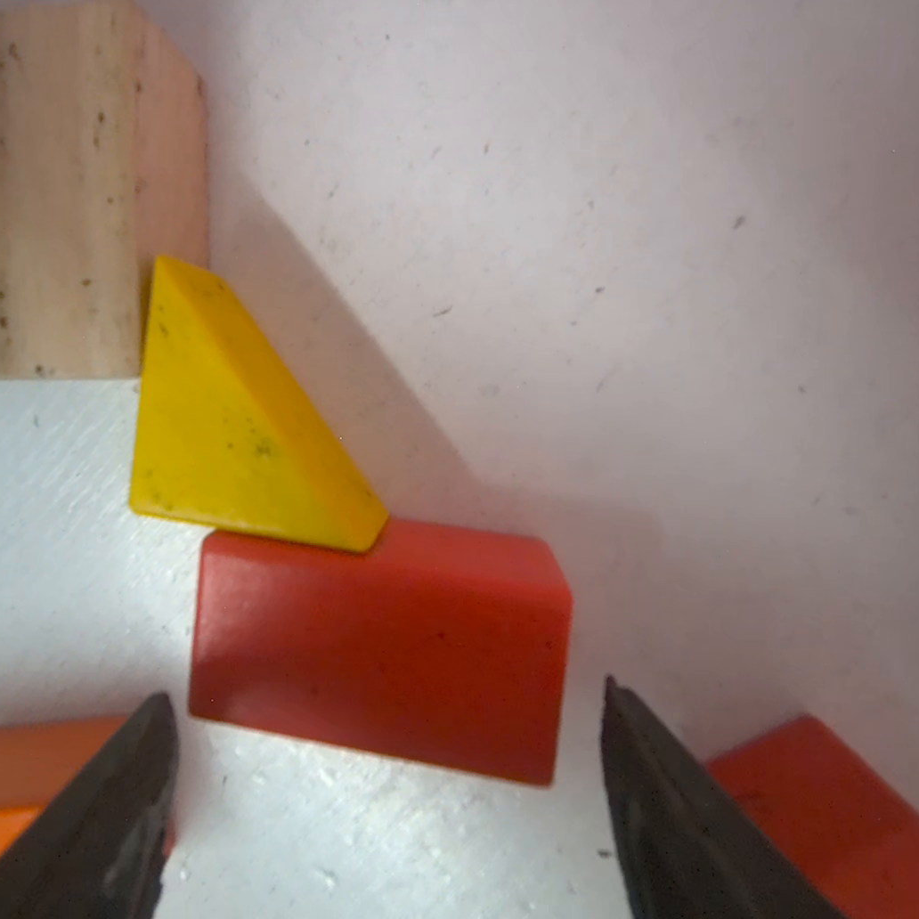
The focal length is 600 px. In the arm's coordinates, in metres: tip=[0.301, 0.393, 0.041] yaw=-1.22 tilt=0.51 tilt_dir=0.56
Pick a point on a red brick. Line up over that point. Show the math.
Red brick: at (382, 646)
Spot straight below the gripper: (402, 726)
Gap right in the image ≈ -0.004 m
Gap up in the image ≈ 0.012 m
Image right, in the arm's axes = (cos(yaw), sin(yaw)) = (cos(-1.22), sin(-1.22)) = (0.344, -0.939)
Image up, in the arm's axes = (-sin(yaw), cos(yaw)) = (0.939, 0.344)
Move = gap right × image right + gap up × image up = -0.004 × (0.344, -0.939) + 0.012 × (0.939, 0.344) = (0.010, 0.008) m
Target = tip + move = (0.301, 0.393) + (0.010, 0.008) = (0.311, 0.401) m
Length of the move = √(0.010² + 0.008²) = 0.013 m
Already lined up (within 0.02 m)? 0.013 < 0.02, so yes
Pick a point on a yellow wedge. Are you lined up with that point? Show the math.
Yellow wedge: at (235, 423)
Spot straight below the gripper: (402, 726)
Gap right in the image ≈ -0.028 m
Gap up in the image ≈ 0.044 m
Image right, in the arm's axes = (cos(yaw), sin(yaw)) = (cos(-1.22), sin(-1.22)) = (0.344, -0.939)
Image up, in the arm's axes = (-sin(yaw), cos(yaw)) = (0.939, 0.344)
Move = gap right × image right + gap up × image up = -0.028 × (0.344, -0.939) + 0.044 × (0.939, 0.344) = (0.032, 0.041) m
Target = tip + move = (0.301, 0.393) + (0.032, 0.041) = (0.333, 0.434) m
Length of the move = √(0.032² + 0.041²) = 0.052 m
Lined up (within 0.02 m)? 0.052 ≥ 0.02, so no
